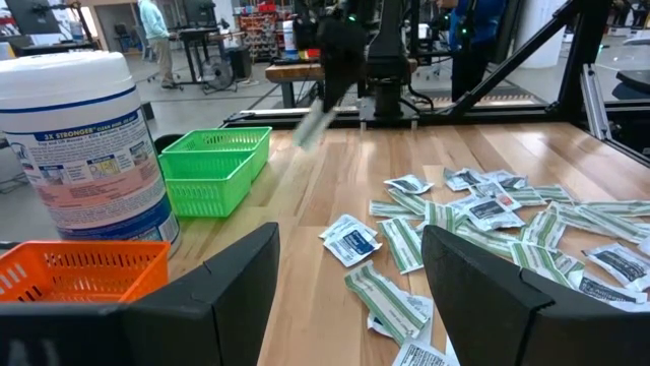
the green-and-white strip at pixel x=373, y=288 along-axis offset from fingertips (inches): 6
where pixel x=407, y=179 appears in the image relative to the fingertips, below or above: above
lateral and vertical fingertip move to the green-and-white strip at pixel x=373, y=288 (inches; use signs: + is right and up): 1, -5
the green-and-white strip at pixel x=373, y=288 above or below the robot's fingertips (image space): below
